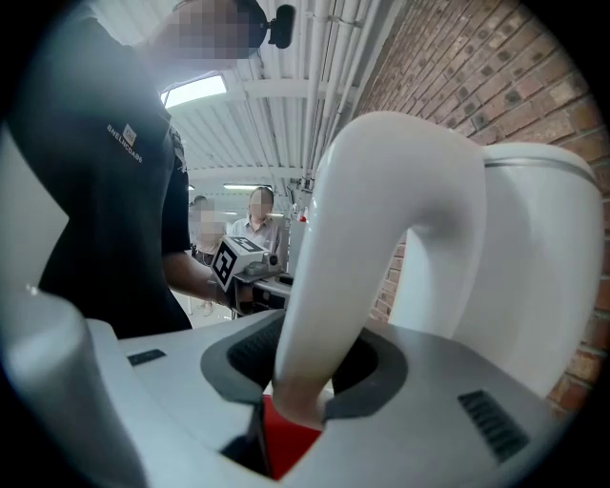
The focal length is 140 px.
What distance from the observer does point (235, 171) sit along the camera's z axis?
281.7cm

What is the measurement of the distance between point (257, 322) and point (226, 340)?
0.026 m

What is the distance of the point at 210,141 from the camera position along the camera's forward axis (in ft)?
6.290

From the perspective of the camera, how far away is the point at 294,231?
158.9 centimetres

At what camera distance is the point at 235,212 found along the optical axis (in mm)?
3995

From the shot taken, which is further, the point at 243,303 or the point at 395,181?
the point at 243,303

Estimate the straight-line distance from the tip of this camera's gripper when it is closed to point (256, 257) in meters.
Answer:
0.136

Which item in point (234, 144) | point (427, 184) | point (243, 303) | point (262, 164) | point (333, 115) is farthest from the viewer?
point (262, 164)

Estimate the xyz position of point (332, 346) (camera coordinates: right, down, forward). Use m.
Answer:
(0.014, 0.051, 0.061)

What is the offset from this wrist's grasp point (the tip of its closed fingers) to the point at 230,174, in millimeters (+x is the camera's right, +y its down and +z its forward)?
(-1635, -1534, 2719)

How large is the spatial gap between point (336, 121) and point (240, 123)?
1404 millimetres

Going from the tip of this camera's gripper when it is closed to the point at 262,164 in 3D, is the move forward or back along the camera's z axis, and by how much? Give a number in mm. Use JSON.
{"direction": "forward", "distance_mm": 2600}

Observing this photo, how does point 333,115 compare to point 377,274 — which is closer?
point 377,274

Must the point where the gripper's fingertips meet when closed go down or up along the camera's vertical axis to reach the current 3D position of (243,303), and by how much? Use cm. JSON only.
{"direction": "down", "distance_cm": 4.2}

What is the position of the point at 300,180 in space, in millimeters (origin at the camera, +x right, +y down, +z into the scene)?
(-76, -1299, 2928)

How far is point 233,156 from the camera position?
241.6 centimetres

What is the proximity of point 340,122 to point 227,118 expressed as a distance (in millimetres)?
1543

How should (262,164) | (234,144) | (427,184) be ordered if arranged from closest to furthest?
1. (427,184)
2. (234,144)
3. (262,164)

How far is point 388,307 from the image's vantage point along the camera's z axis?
1.933 ft

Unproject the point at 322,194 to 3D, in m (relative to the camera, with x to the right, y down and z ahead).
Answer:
(0.007, -0.018, 0.054)

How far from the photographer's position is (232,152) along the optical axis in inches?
89.12

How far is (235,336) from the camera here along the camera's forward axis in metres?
0.060

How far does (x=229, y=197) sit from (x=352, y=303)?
441.1 centimetres

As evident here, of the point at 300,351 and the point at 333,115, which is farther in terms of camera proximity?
the point at 333,115

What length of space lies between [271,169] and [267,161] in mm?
216

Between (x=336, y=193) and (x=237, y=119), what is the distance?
2.436m

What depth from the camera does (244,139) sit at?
1.961m
